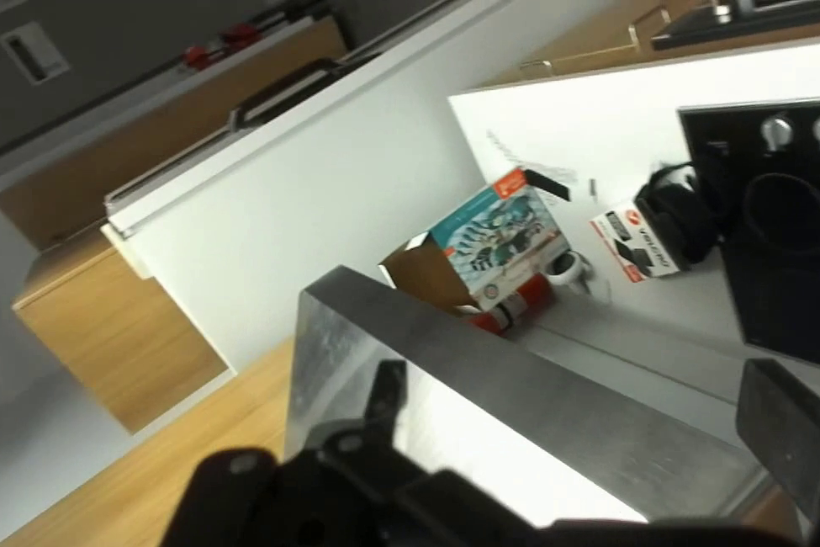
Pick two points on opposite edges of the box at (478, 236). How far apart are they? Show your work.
Real size ≈ 26.7 cm
Edges: (458, 208), (515, 289)
Size in pixels = √((515 − 458)² + (289 − 208)²) = 99 px
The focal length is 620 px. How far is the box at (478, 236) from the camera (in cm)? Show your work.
Depth = focal length × real size ÷ size in pixels = 620 × 26.7 ÷ 99 = 167.2 cm
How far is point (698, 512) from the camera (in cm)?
37.3
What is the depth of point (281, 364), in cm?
148.3
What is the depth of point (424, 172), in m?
1.67
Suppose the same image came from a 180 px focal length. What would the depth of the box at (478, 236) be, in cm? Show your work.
Depth = focal length × real size ÷ size in pixels = 180 × 26.7 ÷ 99 = 48.5 cm
